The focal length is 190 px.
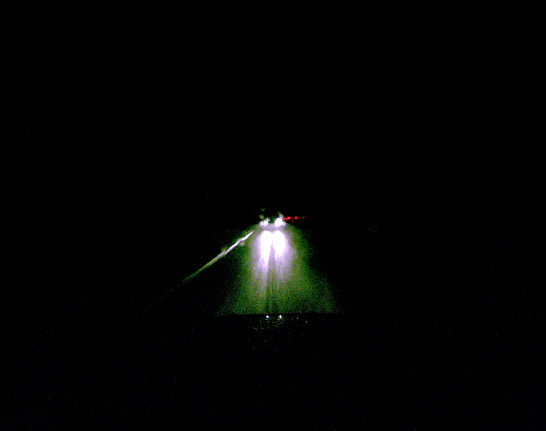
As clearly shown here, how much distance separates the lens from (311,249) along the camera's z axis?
9225 millimetres

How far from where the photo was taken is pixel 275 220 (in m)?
23.6

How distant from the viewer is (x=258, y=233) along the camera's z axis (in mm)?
18481

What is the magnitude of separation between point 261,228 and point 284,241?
12622mm

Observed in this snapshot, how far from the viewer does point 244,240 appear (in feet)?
44.1

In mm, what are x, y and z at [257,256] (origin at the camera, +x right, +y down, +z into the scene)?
(-690, 1618, 8077)

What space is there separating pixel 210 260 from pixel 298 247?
458 centimetres

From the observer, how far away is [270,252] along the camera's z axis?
8.77 m

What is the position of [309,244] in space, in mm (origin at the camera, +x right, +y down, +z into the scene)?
(1999, 1483, 10779)

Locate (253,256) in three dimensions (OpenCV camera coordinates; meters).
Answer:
(-0.85, 1.62, 8.08)

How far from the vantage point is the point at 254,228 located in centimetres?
2223

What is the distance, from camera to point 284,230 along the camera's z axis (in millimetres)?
21083

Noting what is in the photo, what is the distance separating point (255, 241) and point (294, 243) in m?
2.88

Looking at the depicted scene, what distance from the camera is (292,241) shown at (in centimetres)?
1235

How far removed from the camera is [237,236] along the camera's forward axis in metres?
14.7
